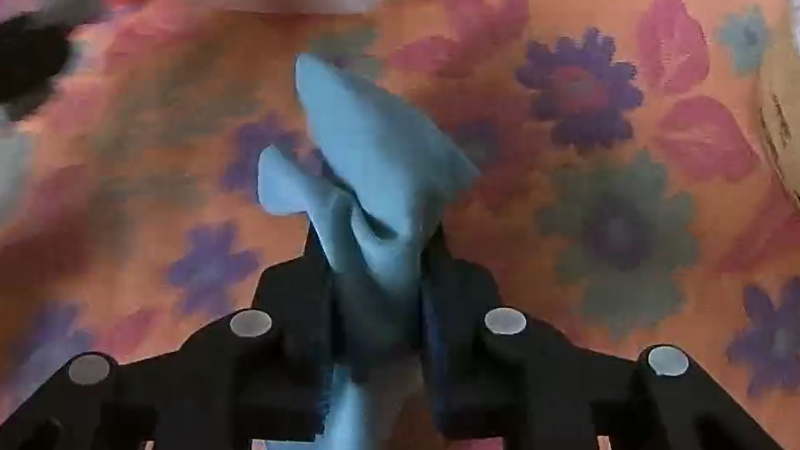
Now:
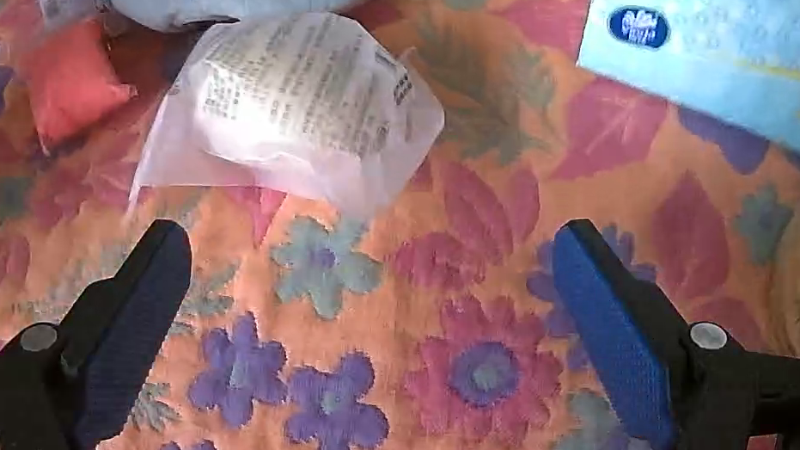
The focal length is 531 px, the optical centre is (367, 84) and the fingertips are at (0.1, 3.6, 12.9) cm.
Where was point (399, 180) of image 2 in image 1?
out of view
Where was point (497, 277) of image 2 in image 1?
[489, 68]
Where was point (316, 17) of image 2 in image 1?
out of view
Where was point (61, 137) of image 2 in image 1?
[124, 1]
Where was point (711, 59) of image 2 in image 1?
out of view
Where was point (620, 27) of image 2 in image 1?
out of view
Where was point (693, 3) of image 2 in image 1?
out of view
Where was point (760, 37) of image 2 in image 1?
out of view
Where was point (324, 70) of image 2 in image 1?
out of view
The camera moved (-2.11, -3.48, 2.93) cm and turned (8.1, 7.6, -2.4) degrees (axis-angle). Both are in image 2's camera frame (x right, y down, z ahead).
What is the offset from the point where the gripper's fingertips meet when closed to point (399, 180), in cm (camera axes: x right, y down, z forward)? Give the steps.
In image 1: out of view, so can't triangulate
Depth: about 13.9 cm
Right of the camera = (x - centre x) * depth / focal length = (399 - 367) * 13.9 / 531 = 0.8 cm
Down from the camera = (y - centre y) * depth / focal length = (180 - 84) * 13.9 / 531 = 2.5 cm
Offset = (right, down, depth) - fingertips = (0.8, 2.5, 13.9) - (0.1, 3.6, 12.9) = (0.7, -1.1, 1.0) cm
Between the fingers? maybe
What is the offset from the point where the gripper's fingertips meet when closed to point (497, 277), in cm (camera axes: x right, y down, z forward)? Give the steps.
In image 1: (489, 68)
Lens distortion: too large to triangulate
Depth: about 14.1 cm
Right of the camera: about 3.7 cm
Down from the camera: about 5.5 cm
Offset = (right, down, depth) - fingertips = (3.7, 5.5, 14.1) - (0.1, 3.6, 12.9) = (3.6, 1.9, 1.2) cm
Between the fingers? no
